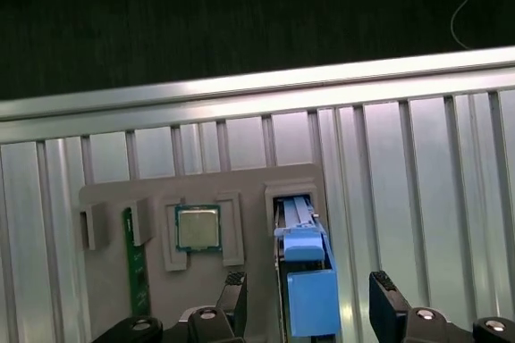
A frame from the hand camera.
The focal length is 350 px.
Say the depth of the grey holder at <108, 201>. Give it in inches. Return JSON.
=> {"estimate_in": 11.5}
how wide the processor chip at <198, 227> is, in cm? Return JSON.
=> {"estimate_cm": 3.6}
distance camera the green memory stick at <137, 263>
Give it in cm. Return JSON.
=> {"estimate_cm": 27.9}
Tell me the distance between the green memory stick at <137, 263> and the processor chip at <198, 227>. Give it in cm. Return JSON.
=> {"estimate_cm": 5.6}
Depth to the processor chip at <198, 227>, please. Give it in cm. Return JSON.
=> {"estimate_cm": 28.3}
